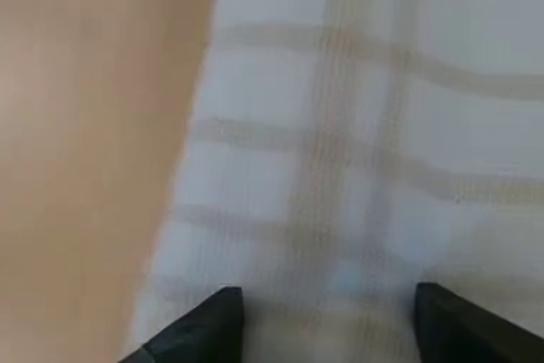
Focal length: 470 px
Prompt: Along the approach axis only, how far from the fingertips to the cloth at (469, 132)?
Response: Only counting the approach direction, the cloth is forward of the fingertip plane by 3.6 cm.

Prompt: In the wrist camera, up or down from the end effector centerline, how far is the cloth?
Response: In the gripper's frame, the cloth sits relative to its pointing line, up or down, at 3.6 cm up.

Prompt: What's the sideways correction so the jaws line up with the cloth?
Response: Seen from the wrist camera, the cloth is offset from the fingertips by 4.1 cm to the right.

